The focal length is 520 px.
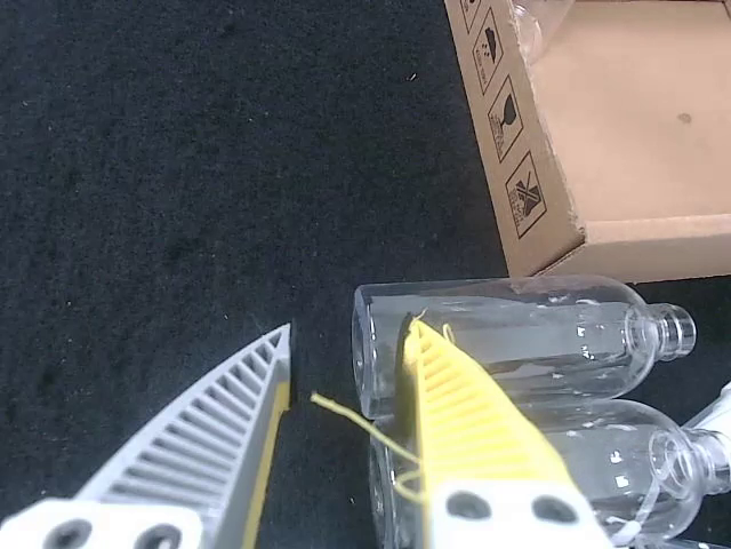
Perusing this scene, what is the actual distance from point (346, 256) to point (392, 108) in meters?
0.079

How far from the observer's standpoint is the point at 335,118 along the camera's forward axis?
0.773 feet

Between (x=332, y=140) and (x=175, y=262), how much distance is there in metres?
0.086

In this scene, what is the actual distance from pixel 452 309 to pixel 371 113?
0.118 meters

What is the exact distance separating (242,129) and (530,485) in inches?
7.62

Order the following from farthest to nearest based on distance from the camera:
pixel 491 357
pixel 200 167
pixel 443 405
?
pixel 200 167 → pixel 491 357 → pixel 443 405

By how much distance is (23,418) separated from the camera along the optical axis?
17.5 centimetres

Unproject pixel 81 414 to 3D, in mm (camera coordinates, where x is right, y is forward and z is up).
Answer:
(-92, 177, -50)

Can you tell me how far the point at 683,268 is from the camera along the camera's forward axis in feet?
0.660

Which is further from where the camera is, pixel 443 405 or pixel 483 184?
pixel 483 184

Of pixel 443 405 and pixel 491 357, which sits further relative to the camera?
pixel 491 357

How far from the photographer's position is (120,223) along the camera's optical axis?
207 millimetres

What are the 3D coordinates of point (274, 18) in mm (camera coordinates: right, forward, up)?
(-39, 258, 123)

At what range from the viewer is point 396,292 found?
15.9cm

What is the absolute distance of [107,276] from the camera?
19.8 centimetres

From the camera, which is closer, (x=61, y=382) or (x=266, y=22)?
(x=61, y=382)

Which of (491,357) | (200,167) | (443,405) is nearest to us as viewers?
(443,405)

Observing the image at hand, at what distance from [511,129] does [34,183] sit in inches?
7.58

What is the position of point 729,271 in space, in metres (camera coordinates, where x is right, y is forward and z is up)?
(0.155, 0.215, -0.002)

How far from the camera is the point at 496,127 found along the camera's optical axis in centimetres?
21.8

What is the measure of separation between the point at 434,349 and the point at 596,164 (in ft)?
0.535

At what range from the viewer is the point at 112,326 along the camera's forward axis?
7.49 inches

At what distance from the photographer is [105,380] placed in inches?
7.17
